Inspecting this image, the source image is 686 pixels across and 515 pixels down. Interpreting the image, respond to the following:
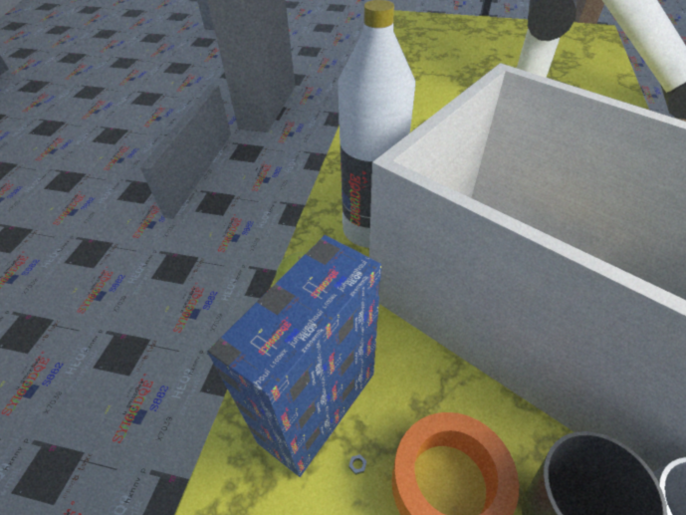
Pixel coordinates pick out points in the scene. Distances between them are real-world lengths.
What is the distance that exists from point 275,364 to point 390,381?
0.242 meters

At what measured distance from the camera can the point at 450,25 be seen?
1.160 meters

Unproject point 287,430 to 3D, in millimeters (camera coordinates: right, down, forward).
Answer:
(-45, 139, 341)

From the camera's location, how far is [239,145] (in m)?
1.989

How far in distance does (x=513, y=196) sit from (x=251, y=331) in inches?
18.54

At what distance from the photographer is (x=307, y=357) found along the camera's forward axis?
30.8 cm

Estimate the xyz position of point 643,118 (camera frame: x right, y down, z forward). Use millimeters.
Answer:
(322, -149, 463)

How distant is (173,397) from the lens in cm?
120.2

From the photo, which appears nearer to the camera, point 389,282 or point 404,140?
point 404,140

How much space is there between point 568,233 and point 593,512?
35.6 centimetres

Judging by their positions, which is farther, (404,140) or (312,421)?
(404,140)

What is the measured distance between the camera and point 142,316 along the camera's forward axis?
1386mm

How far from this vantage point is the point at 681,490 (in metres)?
0.387

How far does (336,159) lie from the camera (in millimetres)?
786

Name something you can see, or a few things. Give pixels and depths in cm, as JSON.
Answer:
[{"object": "cup", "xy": [594, 500], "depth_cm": 39.1}, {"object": "box", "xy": [304, 352], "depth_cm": 30.2}, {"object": "bottle", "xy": [370, 113], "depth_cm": 47.8}]

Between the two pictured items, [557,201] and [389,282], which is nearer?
[389,282]

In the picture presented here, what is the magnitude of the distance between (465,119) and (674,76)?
515 mm

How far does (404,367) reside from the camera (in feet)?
1.687
